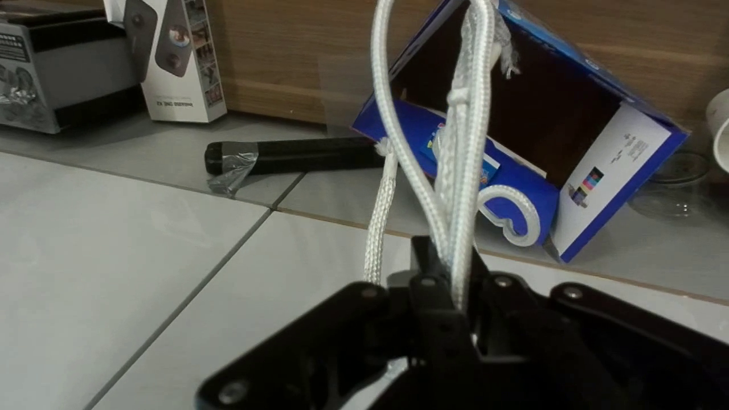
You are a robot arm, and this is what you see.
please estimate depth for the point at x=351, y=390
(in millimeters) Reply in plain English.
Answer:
The distance from the camera to the point at x=351, y=390 is 115 millimeters.
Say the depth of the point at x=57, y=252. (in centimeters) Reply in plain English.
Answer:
The point at x=57, y=252 appears at a camera distance of 41.2 centimeters.
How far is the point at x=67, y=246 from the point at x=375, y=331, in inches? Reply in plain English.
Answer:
A string stretched from the point at x=67, y=246 to the point at x=375, y=331 would measure 16.9 inches.
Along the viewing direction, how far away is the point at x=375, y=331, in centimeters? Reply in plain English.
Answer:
The camera sees the point at x=375, y=331 at a depth of 11.8 centimeters.
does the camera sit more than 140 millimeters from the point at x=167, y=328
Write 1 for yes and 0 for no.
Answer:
1
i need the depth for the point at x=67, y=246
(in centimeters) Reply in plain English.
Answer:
Looking through the camera, the point at x=67, y=246 is about 42.0 centimeters away.
